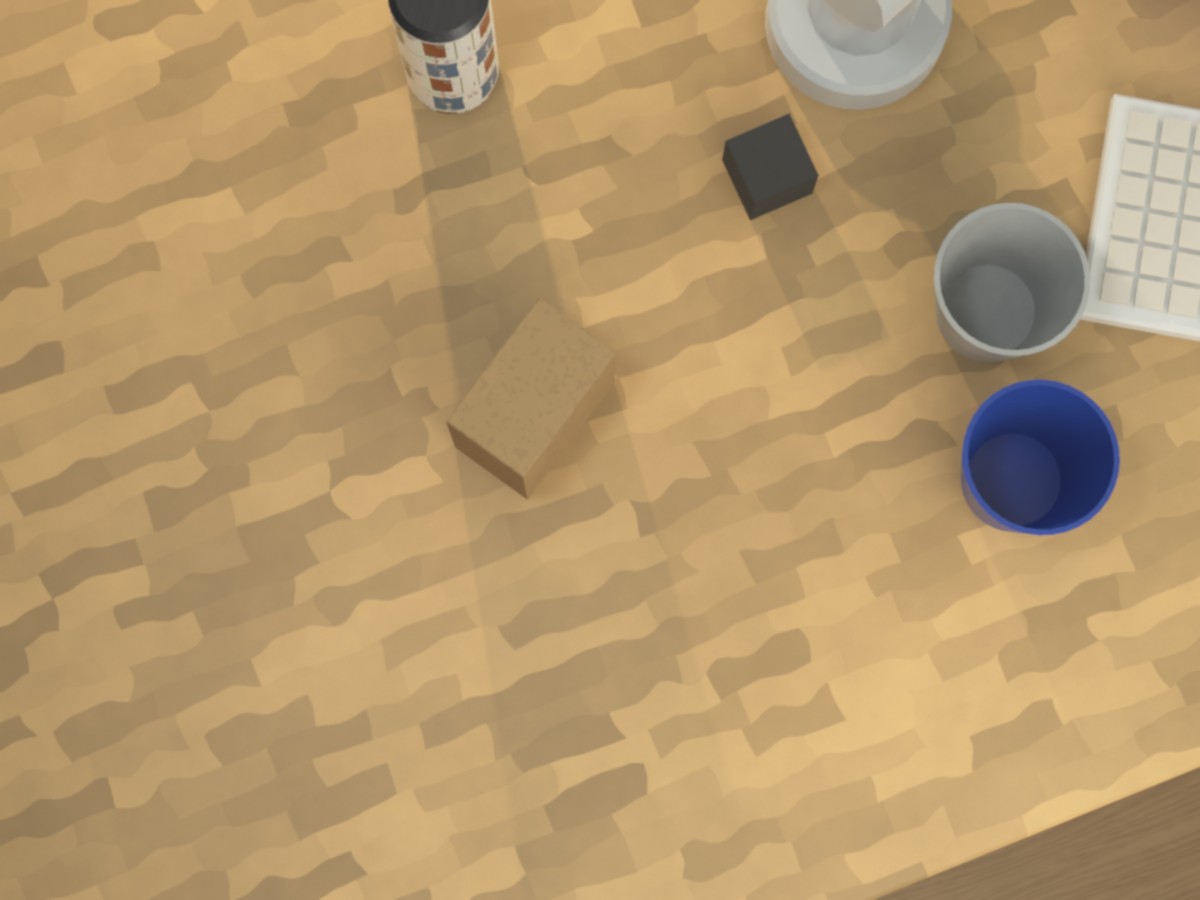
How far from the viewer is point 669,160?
137.6 cm

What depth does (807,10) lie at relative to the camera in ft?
4.440

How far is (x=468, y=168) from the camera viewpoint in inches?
54.11

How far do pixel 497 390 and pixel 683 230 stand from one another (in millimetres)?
172

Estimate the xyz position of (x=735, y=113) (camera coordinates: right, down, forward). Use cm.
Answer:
(7.7, -19.2, 138.0)

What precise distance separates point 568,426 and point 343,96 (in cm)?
24.6

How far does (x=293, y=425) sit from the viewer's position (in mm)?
1351

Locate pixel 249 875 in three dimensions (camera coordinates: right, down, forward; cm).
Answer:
(-19.0, 23.1, 131.3)

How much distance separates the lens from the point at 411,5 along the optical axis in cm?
125.0

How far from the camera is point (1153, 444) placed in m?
1.351

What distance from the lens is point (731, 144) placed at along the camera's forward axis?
1.337 metres

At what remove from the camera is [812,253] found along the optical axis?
1367 millimetres

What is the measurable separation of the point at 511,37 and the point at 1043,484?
39.4cm

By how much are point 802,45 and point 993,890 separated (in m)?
1.073
